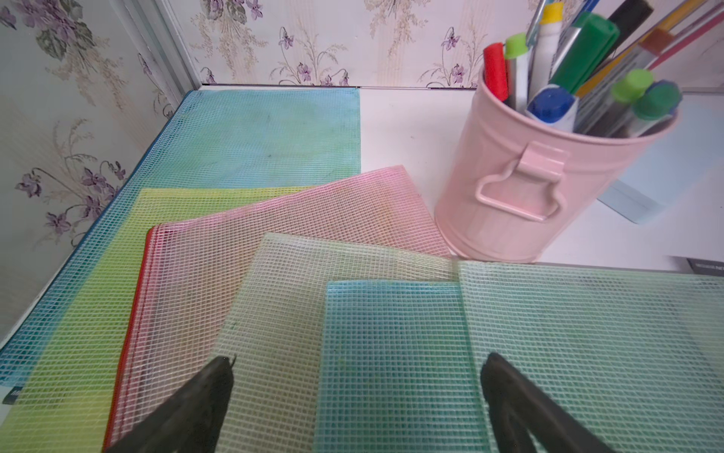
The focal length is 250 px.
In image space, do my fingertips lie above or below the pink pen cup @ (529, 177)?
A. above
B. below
B
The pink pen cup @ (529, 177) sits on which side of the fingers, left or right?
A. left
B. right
B
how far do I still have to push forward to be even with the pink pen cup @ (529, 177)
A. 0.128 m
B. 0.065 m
B
